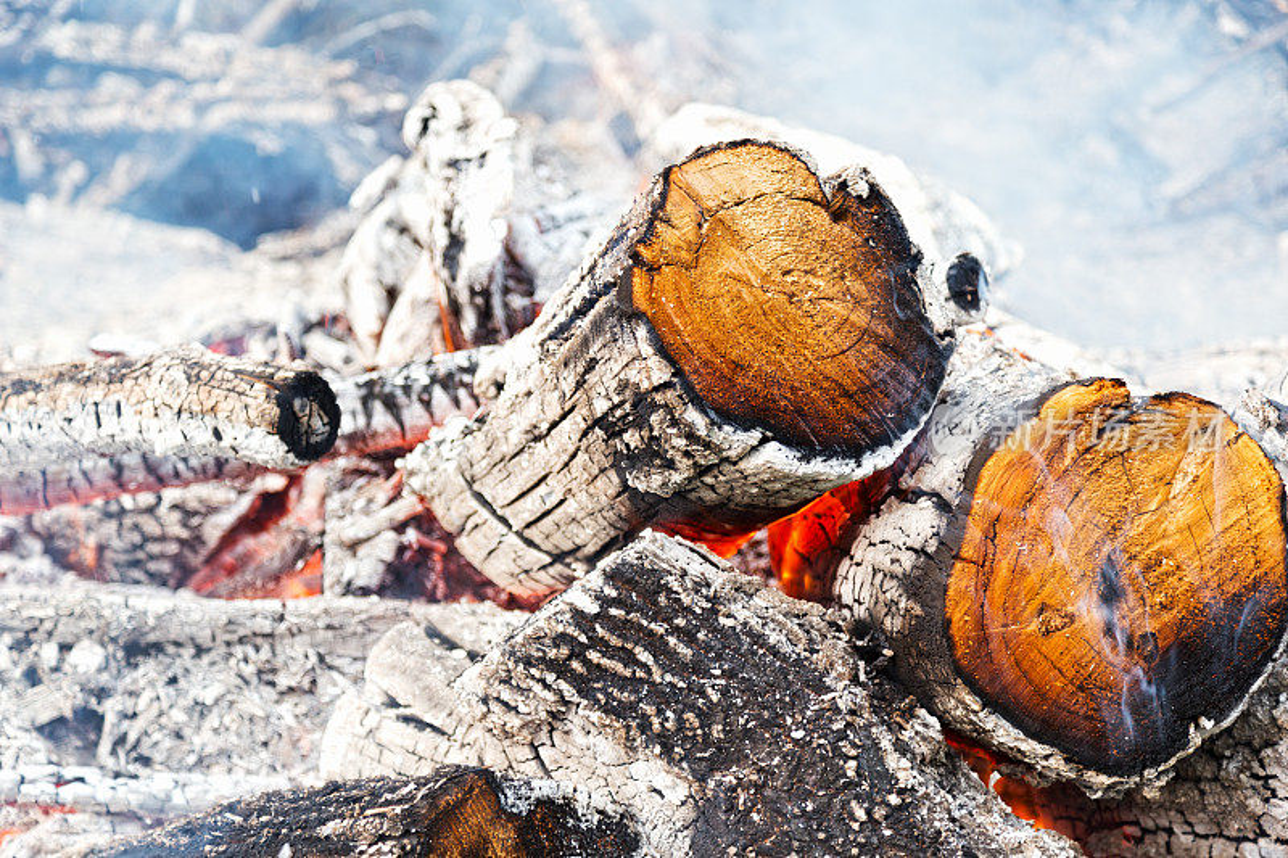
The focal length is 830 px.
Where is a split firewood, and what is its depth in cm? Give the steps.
Location: (689, 721)
Edges: (374, 664), (1069, 850)
Apparent size = √((1069 − 374)² + (850 − 664)²) = 719 px
Actual size ≈ 28.0 cm
Depth = focal length × actual size ÷ apparent size = 830 × 28.0 ÷ 719 = 32.3 cm
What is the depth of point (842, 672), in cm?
32.6
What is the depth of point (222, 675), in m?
0.461
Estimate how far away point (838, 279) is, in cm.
30.4
